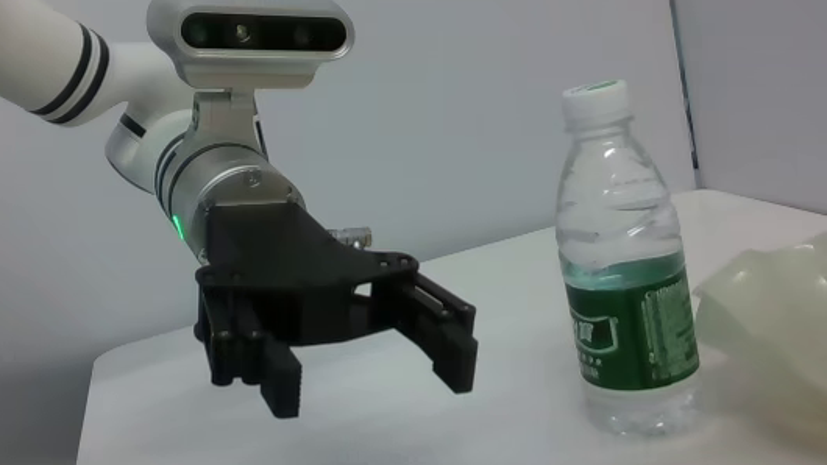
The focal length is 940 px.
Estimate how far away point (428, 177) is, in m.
0.899
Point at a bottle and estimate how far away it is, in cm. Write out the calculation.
Location: (617, 217)
Opposite edges: (595, 85), (649, 433)
Size in the image = sqrt((649 - 595)^2 + (433 - 85)^2) = 352 px
Actual size ≈ 17.8 cm
Distance from the camera = focal length * actual size / size in the image = 940 * 17.8 / 352 = 47.5 cm
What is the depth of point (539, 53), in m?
0.888
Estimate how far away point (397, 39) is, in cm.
86.7
